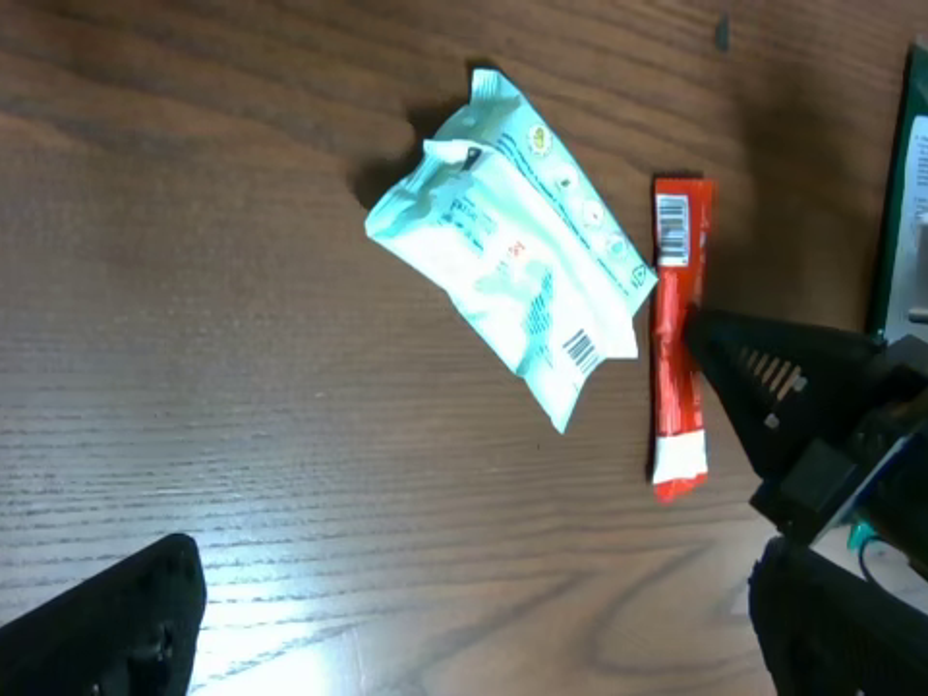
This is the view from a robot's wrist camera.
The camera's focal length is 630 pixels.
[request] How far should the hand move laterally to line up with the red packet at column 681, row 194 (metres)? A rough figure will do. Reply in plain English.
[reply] The side offset from the fingertips to the red packet at column 681, row 194 works out to 0.10 m to the right.
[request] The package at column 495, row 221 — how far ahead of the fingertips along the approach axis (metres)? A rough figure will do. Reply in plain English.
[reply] The fingertips would come level with the package at column 495, row 221 after a forward move of 0.16 m.
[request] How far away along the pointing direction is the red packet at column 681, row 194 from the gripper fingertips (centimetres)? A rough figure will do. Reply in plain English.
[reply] The axial distance from the jaws to the red packet at column 681, row 194 is 23 cm.
